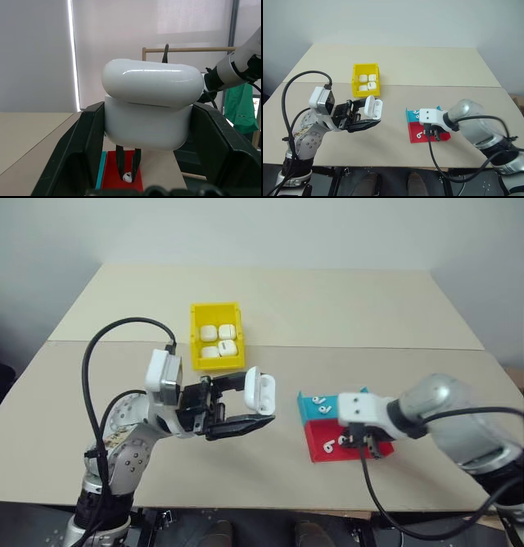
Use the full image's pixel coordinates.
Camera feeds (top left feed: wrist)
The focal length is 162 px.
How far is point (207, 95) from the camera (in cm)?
34.6
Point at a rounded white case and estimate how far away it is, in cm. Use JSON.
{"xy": [149, 110], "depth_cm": 9.0}
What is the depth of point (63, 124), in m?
0.59
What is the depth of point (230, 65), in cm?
29.4
